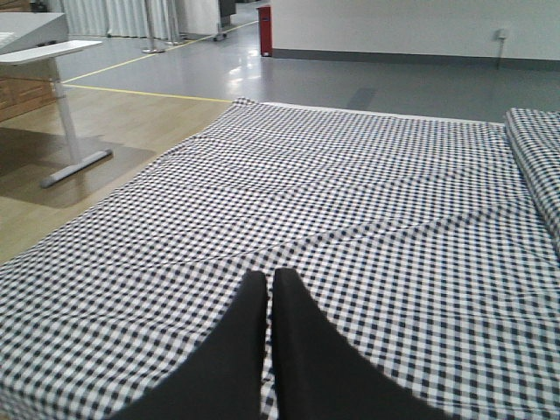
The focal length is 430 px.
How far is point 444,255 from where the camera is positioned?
0.868 meters

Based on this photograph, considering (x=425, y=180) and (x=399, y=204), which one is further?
(x=425, y=180)

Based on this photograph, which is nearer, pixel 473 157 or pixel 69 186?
pixel 473 157

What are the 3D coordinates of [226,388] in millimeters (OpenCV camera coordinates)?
(-7, 29, 65)

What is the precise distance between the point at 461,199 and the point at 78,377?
2.932ft

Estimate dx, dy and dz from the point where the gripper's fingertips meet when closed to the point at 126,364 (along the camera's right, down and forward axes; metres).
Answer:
(-0.219, 0.226, 0.532)

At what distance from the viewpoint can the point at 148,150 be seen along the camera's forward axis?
2761 mm

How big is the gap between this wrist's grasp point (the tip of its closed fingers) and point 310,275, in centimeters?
71.5

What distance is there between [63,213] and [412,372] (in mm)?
1900

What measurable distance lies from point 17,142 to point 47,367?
2.776 metres

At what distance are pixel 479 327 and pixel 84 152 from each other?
2611 millimetres

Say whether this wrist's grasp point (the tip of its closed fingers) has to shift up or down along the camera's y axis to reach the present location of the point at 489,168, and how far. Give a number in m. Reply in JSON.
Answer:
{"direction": "up", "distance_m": 0.100}

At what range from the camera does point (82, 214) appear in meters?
1.056

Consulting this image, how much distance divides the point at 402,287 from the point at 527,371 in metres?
0.225

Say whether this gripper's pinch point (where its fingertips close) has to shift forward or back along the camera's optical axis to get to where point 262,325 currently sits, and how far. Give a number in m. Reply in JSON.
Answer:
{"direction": "back", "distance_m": 0.034}

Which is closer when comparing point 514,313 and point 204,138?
point 514,313

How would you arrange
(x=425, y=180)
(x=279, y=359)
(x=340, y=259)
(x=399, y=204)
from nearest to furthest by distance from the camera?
(x=279, y=359) < (x=340, y=259) < (x=399, y=204) < (x=425, y=180)

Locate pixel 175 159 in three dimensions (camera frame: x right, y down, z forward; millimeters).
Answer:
(-301, -106, 1344)

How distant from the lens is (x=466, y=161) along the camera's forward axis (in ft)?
4.121

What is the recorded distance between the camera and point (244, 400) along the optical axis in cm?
6.2

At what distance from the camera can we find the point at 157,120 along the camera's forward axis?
331.0 centimetres

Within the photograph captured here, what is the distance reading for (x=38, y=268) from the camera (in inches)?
34.15

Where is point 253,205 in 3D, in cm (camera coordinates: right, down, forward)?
(-4.6, 2.9, 106.6)

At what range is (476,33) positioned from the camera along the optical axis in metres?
4.405

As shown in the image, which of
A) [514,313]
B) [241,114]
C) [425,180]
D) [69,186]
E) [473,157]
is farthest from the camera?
[69,186]

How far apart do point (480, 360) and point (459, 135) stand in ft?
3.178

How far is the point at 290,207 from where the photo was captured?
3.445 feet
